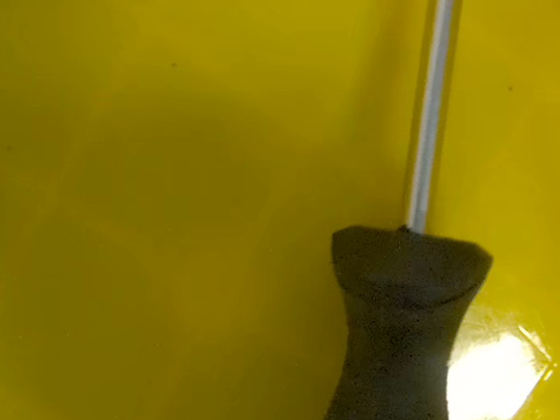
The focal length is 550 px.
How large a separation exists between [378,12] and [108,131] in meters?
0.05

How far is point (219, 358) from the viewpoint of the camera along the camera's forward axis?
110 mm

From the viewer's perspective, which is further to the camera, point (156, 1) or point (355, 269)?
point (156, 1)

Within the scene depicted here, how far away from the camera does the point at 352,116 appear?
0.354ft

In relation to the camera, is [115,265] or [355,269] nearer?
[355,269]

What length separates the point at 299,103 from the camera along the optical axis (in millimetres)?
107

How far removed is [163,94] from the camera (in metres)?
0.11

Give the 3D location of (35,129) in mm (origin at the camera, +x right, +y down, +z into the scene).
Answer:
(-42, -13, 106)

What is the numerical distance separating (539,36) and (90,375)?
0.11m

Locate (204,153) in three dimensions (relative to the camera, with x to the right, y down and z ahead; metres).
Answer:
(-0.013, -0.009, 0.107)

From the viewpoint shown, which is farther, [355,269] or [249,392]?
[249,392]

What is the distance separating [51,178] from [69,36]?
2.3 centimetres

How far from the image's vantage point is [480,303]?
112 millimetres

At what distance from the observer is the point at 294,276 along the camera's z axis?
109 mm

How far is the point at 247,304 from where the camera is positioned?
109mm

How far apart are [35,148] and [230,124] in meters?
0.03

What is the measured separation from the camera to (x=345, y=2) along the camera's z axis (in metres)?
0.11

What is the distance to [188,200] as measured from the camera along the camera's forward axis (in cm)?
10.7

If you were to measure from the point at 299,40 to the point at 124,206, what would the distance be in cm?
4.3

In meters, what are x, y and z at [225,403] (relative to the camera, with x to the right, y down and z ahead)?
(-0.011, 0.037, 0.110)

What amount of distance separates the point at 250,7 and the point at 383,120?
31 mm
